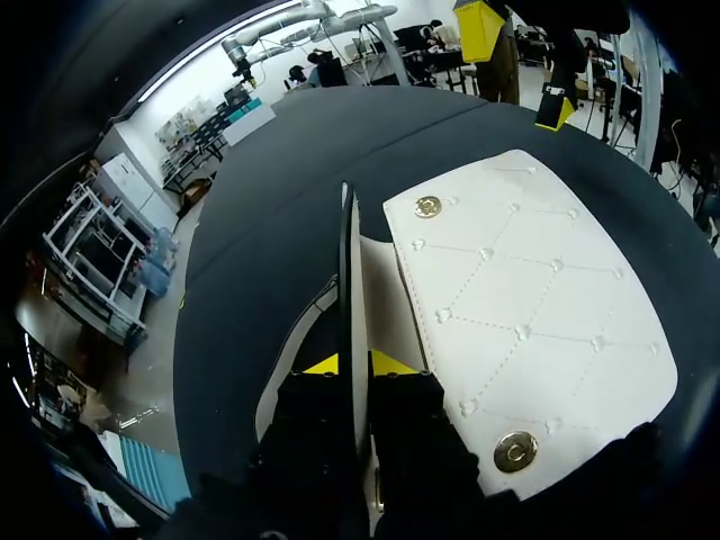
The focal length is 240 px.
If I'm looking through this camera, how far away is the point at column 267, row 125 (inches)? Answer: Approx. 39.5 inches.
Farther one, the point at column 246, row 167 or the point at column 215, row 87? Answer: The point at column 215, row 87.
Give me the depth of the point at column 402, row 329. [inches] Answer: Approx. 6.1 inches.
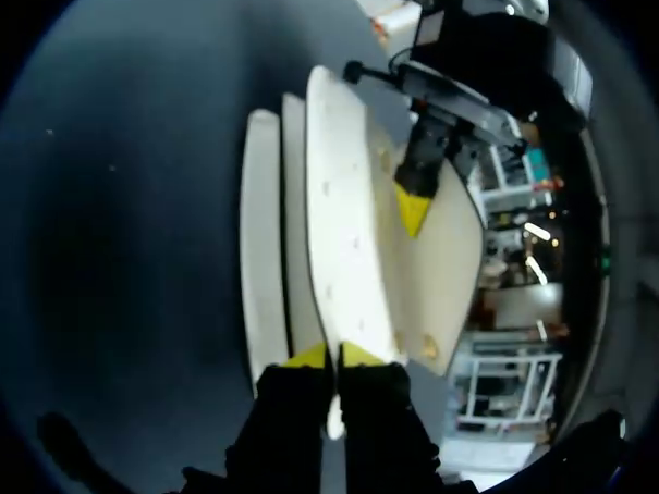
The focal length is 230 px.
If I'm looking through this camera, how far away is the point at column 235, row 218 (inches)? Answer: Approx. 5.0 inches.
Farther one, the point at column 361, row 89 or the point at column 496, row 321? Answer: The point at column 496, row 321.
Give me the depth of the point at column 451, row 141. [inches] Answer: Approx. 4.9 inches.
